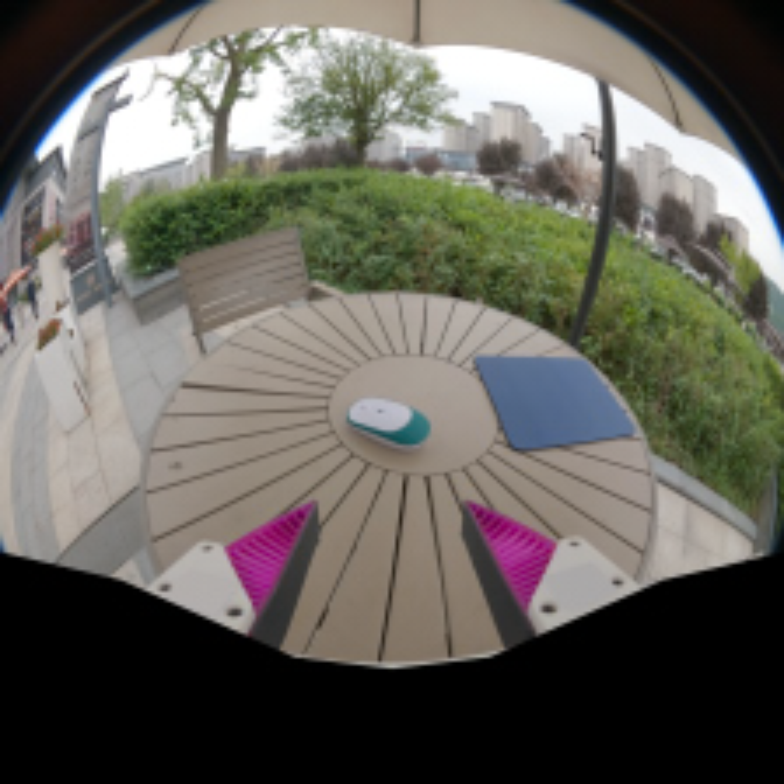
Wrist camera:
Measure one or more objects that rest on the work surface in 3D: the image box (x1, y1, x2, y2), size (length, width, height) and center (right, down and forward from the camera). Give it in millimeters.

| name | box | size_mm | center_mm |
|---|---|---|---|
| white and teal mouse | [346, 399, 430, 452] | [97, 51, 28] | [-4, 40, 367] |

